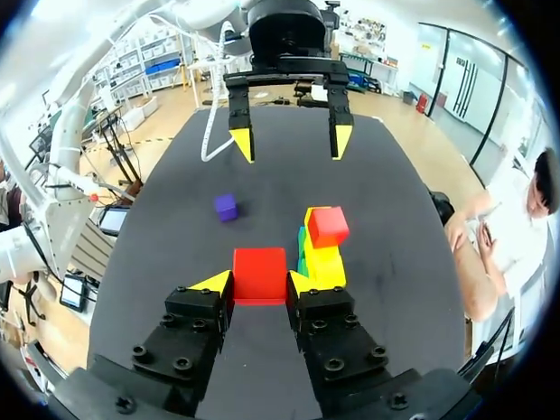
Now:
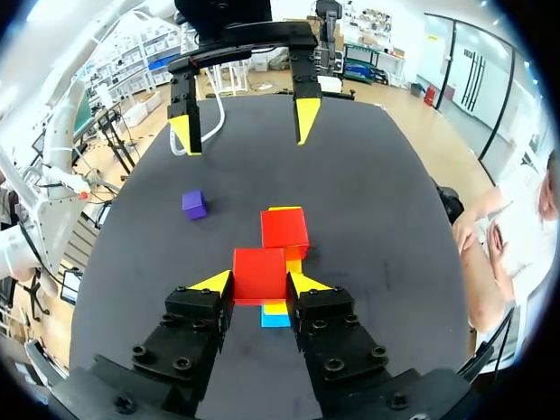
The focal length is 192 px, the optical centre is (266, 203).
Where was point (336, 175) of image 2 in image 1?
[345, 182]
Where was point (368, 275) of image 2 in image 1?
[377, 263]
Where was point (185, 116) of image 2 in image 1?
[246, 129]
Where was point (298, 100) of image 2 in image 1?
[337, 126]
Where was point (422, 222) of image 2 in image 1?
[417, 221]
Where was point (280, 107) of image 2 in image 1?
[290, 120]
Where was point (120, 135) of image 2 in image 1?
[119, 138]
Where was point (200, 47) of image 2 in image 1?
[253, 69]
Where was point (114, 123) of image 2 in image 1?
[114, 126]
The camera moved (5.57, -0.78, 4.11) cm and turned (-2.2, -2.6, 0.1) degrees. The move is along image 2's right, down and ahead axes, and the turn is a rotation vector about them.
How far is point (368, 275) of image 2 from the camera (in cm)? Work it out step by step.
In image 1: (377, 263)
Lens distortion: too large to triangulate
Depth by eye ≈ 21.0 cm
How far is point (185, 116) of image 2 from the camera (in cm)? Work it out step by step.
In image 1: (246, 129)
Lens distortion: too large to triangulate
Depth by eye ≈ 13.8 cm
